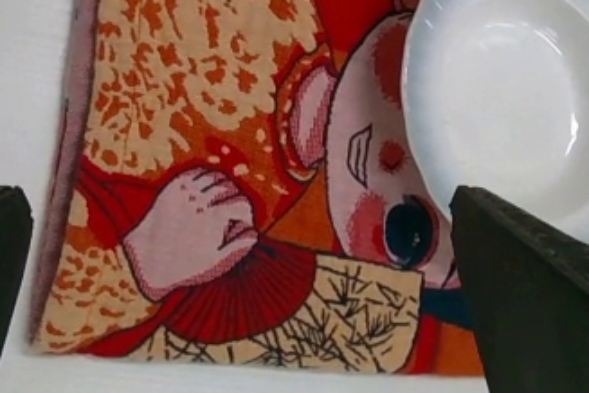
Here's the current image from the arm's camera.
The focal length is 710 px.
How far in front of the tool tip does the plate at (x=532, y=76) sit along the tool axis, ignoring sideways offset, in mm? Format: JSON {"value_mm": 234}
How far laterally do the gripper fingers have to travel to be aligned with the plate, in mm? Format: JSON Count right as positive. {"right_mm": 182}
